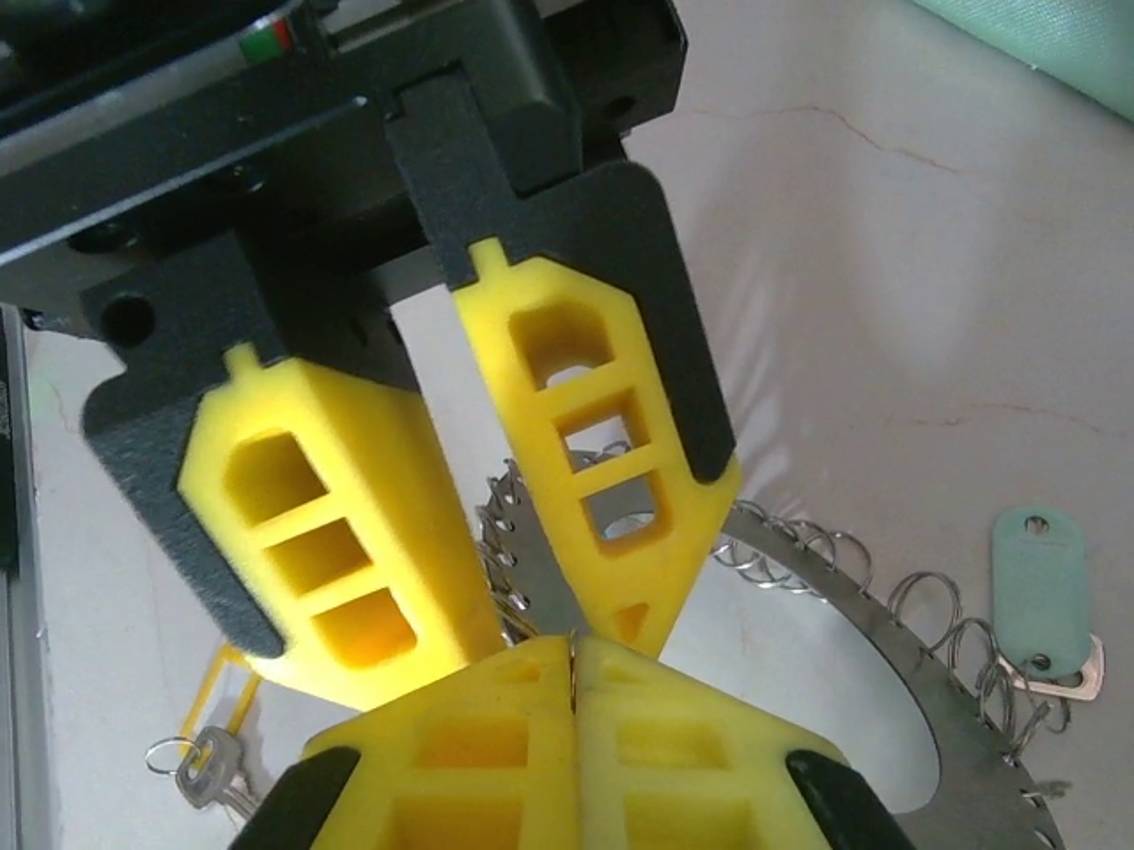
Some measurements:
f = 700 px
- Depth of the green tag at pixel (1040,585) from the viewer?
[A] 11.9 in
[B] 5.1 in
[C] 18.3 in
[D] 7.8 in
- D
- Report the longest visible dimension of the green tag at pixel (1040,585).
[A] 2.9 in
[B] 1.9 in
- B
